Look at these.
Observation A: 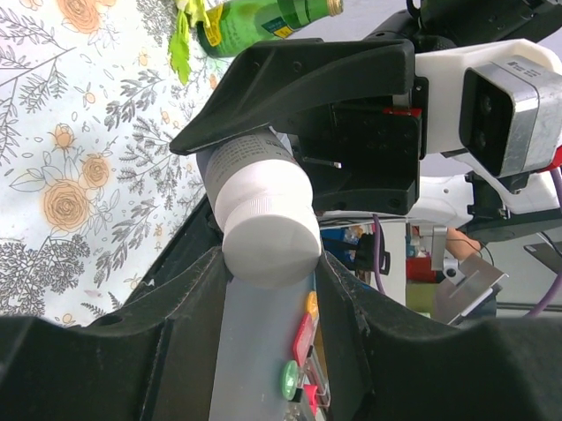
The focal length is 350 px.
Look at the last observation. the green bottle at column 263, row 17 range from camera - 43 centimetres
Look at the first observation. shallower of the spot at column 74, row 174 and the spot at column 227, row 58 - the spot at column 74, row 174
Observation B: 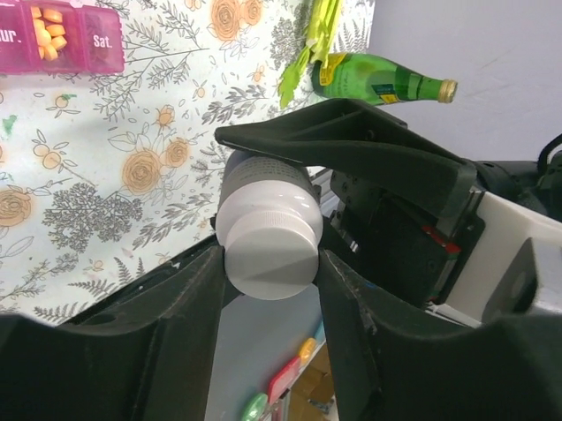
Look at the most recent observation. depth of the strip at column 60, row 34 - 21 centimetres
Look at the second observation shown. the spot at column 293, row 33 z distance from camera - 43 centimetres
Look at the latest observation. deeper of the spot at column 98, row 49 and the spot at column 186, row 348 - the spot at column 98, row 49
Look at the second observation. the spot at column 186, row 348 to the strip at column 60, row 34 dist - 23 centimetres
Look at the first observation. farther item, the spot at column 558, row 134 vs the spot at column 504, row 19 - the spot at column 504, row 19
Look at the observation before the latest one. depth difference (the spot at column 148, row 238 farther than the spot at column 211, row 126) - 18 centimetres
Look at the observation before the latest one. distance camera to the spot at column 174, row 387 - 8 centimetres
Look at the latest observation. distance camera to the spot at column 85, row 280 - 30 centimetres
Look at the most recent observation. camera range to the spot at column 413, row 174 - 14 centimetres
